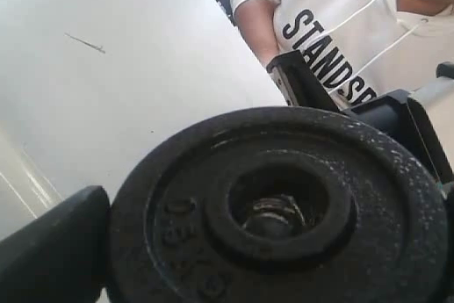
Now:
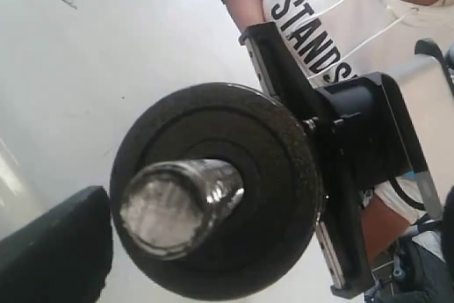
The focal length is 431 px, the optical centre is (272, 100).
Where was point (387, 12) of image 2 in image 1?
[398, 25]
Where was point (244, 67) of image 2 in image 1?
[261, 90]
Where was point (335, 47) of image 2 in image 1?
[346, 62]
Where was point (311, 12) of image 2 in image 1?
[321, 30]
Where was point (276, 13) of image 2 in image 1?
[287, 33]
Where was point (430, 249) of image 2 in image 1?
out of view
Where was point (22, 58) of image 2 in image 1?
[60, 105]
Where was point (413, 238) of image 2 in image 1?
hidden
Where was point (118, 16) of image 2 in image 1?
[141, 55]
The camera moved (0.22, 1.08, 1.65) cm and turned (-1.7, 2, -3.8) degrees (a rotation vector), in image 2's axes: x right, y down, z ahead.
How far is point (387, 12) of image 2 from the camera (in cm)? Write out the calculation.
Match in image 1: (398, 25)
Lens distortion: small
With the camera's turn undone = (398, 25) rotated by (1.7, -2, 3.8) degrees = (388, 21)
Parallax in y = 21 - 12 = 9 px, too small to triangulate
Estimated depth ~ 74.5 cm
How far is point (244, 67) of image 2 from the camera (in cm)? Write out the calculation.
Match in image 1: (261, 90)
Lens distortion: small
With the camera's turn undone = (261, 90) rotated by (1.7, -2, 3.8) degrees = (247, 76)
Parallax in y = 76 - 67 = 9 px, too small to triangulate
Estimated depth ~ 55.8 cm
